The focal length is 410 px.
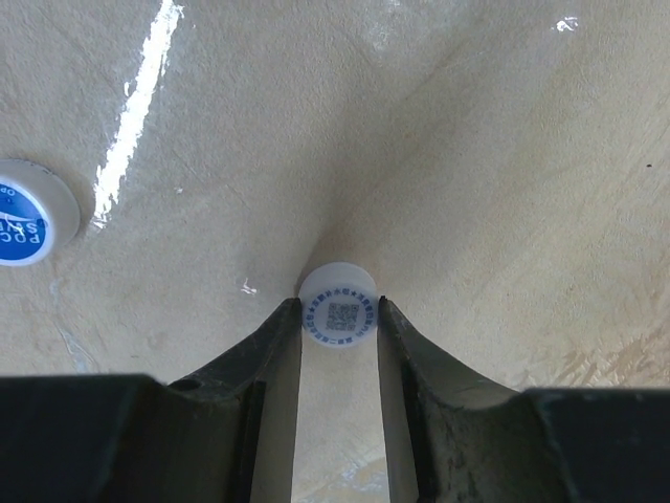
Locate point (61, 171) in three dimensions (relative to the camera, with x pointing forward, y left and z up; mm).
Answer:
(128, 88, 27)

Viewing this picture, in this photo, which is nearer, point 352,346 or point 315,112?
point 315,112

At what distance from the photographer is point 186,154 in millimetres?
129

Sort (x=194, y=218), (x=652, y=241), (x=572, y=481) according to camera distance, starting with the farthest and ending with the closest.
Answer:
1. (x=652, y=241)
2. (x=194, y=218)
3. (x=572, y=481)

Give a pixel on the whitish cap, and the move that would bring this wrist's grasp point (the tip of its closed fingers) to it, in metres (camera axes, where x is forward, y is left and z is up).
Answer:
[337,307], offset (-0.005, 0.001, 0.001)

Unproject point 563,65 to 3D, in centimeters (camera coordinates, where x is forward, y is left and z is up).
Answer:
(12.9, -7.0, 6.1)

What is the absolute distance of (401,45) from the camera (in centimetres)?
12.2

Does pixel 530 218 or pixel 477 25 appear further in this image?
pixel 530 218

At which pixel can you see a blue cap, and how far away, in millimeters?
(23, 215), 118 millimeters

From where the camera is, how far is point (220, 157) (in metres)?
0.13

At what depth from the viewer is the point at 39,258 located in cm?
12.5

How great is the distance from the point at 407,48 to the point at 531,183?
64 mm

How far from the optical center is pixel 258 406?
0.06 metres

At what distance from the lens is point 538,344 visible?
0.18 metres

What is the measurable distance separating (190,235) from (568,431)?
132mm

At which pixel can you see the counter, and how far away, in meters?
(471,156), 0.139 meters

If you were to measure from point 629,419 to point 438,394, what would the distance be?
35 mm

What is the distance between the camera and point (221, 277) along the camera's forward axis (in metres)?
0.15

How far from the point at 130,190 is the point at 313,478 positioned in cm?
15.9

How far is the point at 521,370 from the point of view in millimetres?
185
